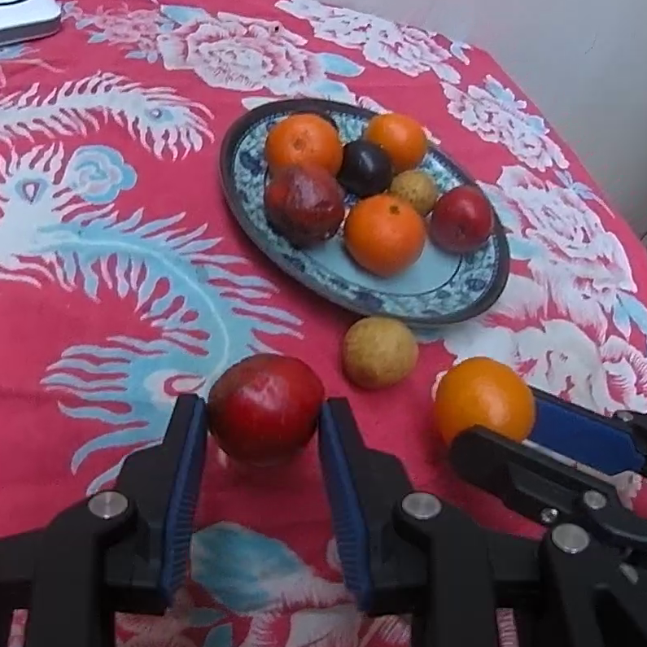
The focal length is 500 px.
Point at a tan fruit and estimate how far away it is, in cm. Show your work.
Location: (380, 351)
Endpoints: (342, 352), (417, 352)
Apparent size = 417 - 342 = 75 px
Actual size ≈ 2.6 cm
Distance from the camera = focal length * actual size / apparent size = 500 * 2.6 / 75 = 17.3 cm
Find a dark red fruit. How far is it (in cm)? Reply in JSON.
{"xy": [262, 410], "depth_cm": 11.4}
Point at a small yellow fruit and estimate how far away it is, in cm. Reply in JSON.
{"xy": [411, 186], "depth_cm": 22.3}
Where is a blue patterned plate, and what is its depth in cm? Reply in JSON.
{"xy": [443, 289], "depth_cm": 21.1}
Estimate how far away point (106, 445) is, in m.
0.141
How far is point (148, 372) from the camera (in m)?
0.158
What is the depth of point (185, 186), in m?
0.215
